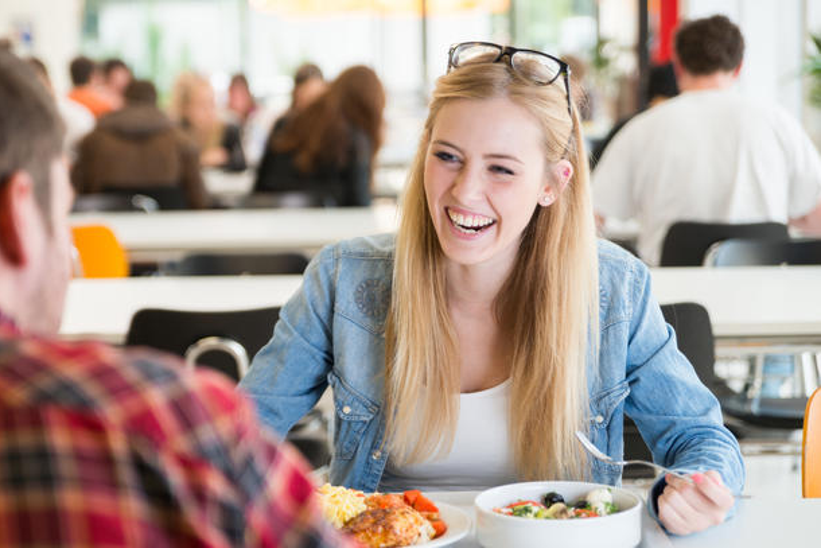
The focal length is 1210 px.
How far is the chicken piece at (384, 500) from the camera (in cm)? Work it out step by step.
Edge pixels: (365, 501), (404, 500)
Physical size ≈ 4.8 cm
Size in the image = √((404 − 365)² + (501 − 500)²) = 39 px
Distance = focal length × physical size ÷ size in the image = 1210 × 4.8 ÷ 39 = 148.9 cm
